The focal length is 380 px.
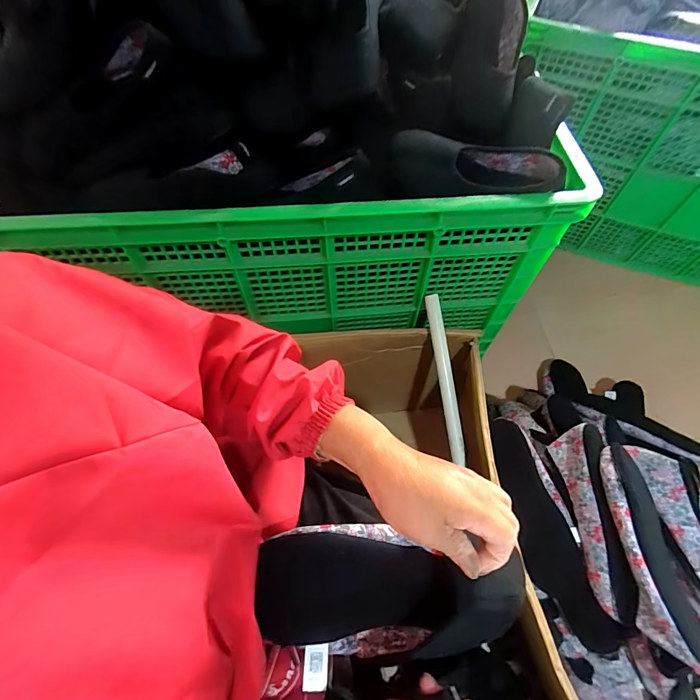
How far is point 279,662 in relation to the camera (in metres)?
0.34

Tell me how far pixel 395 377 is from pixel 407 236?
338 millimetres

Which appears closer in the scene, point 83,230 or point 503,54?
point 83,230

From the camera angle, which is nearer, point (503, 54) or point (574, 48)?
point (503, 54)

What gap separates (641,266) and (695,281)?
150 mm

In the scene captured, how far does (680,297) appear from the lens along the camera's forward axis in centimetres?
106.5

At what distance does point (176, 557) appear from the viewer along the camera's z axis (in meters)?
0.27

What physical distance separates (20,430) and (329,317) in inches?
21.24

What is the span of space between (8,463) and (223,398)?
174 mm

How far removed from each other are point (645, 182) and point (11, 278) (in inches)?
47.95

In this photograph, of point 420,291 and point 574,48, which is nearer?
point 420,291

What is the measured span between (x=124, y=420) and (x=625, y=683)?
779 mm

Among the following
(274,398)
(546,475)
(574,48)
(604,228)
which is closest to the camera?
(274,398)

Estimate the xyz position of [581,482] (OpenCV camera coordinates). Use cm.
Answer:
(34.2, 19.6, 56.5)

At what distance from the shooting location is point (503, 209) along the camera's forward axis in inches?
20.08

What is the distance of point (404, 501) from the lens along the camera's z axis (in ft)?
0.95

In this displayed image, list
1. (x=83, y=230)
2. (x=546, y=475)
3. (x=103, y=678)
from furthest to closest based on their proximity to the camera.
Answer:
(x=546, y=475)
(x=83, y=230)
(x=103, y=678)

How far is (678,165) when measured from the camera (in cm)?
87.9

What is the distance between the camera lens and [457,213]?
0.51m

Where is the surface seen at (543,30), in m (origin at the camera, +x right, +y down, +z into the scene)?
(0.409, -0.674, 0.805)

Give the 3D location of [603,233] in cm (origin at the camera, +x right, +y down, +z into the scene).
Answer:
(71.0, -32.6, 107.0)

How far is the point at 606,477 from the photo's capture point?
0.54m

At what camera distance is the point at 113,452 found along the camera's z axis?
21.3 centimetres
